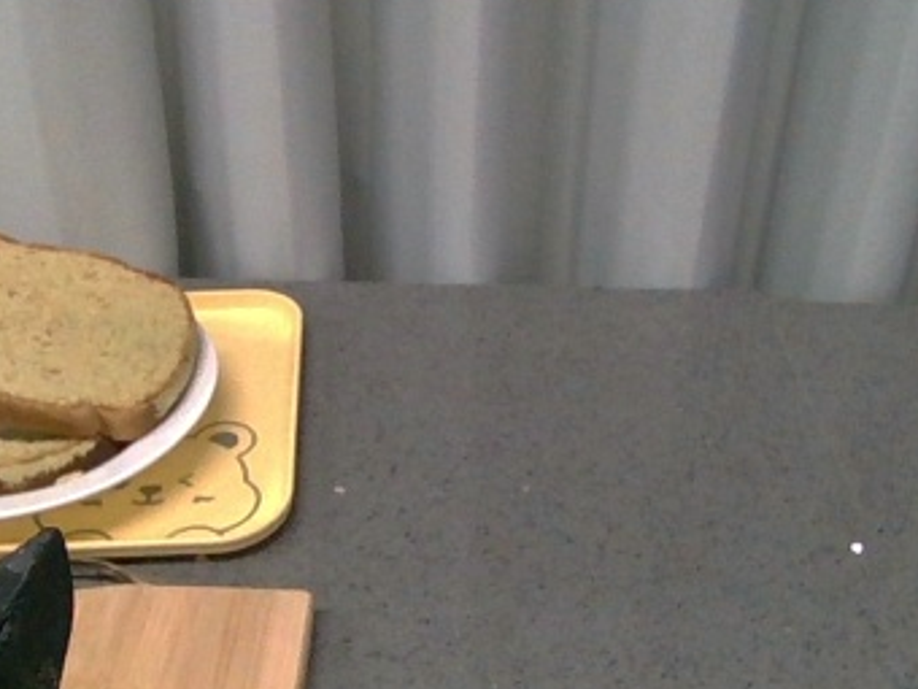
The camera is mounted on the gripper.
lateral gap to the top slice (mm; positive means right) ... -190
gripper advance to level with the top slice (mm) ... 359
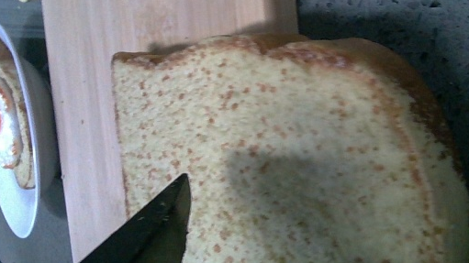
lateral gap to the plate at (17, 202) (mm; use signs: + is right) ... -281
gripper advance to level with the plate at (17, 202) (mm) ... 201
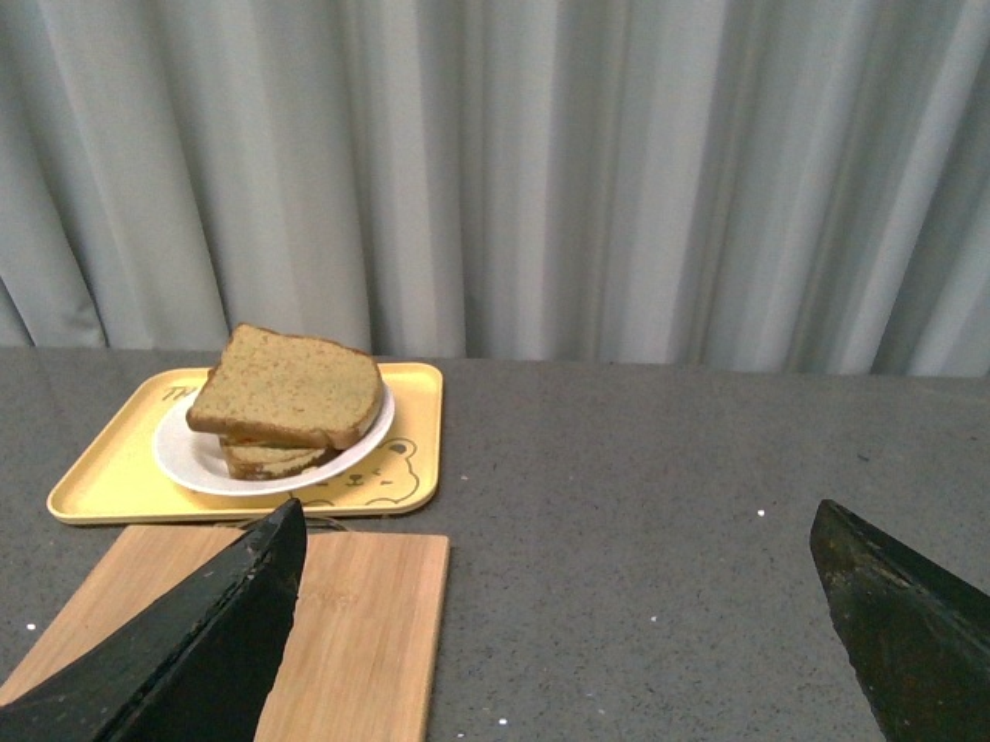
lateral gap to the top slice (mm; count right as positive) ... -179
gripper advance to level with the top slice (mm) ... 359
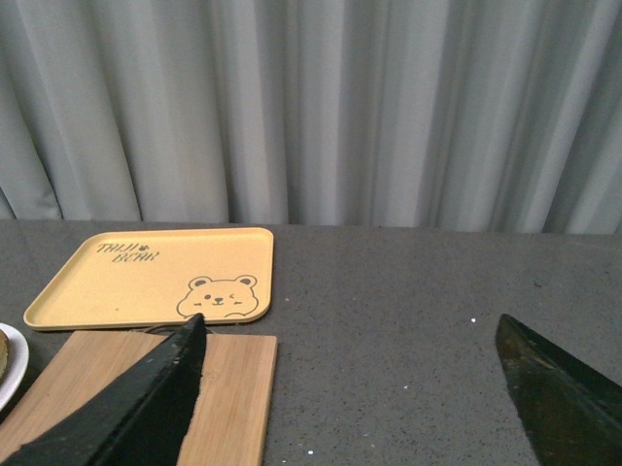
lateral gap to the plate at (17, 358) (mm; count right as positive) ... -317
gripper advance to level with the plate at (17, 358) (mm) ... 208
